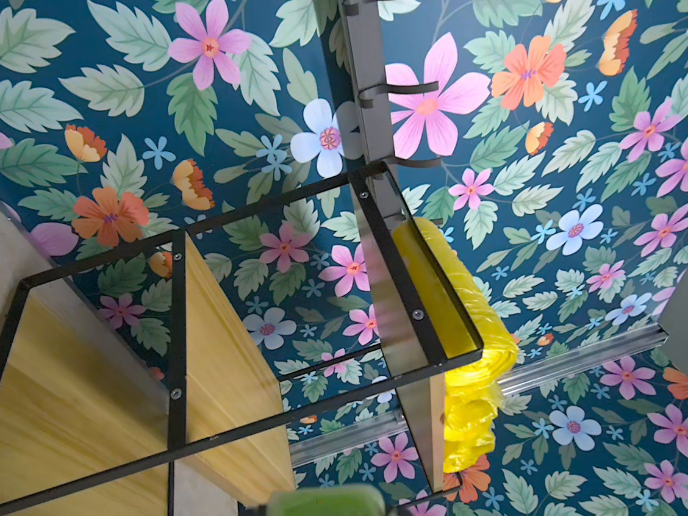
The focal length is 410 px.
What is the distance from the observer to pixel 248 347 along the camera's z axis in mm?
475

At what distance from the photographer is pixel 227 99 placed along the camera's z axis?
17.34 inches

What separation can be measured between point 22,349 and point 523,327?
0.777 meters

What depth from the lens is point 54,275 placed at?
0.380 meters

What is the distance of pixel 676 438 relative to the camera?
0.762m

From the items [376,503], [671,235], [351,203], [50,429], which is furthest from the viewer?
[671,235]

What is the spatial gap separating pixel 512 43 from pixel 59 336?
554 mm

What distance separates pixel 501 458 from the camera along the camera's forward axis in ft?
2.639

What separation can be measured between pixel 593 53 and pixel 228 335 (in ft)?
1.622

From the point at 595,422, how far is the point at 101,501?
0.869 m

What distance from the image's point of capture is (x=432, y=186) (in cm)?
55.9

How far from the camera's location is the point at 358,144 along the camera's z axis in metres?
0.503

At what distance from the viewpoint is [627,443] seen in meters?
0.774

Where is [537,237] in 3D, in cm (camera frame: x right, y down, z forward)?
(30.0, -2.7, 65.4)

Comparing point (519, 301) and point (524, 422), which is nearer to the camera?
point (519, 301)

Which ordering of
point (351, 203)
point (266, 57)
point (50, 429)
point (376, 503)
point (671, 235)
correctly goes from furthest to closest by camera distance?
point (671, 235) → point (351, 203) → point (266, 57) → point (50, 429) → point (376, 503)

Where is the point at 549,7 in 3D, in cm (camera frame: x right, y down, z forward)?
(20.8, -23.7, 44.8)

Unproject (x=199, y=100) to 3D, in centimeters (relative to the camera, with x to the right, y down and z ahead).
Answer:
(-15.0, -15.0, 43.4)

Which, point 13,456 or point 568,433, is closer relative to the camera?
point 13,456

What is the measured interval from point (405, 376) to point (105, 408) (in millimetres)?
368

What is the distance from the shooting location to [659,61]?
509 mm

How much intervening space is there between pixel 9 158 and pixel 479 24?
49.1 centimetres

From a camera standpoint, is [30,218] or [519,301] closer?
[30,218]
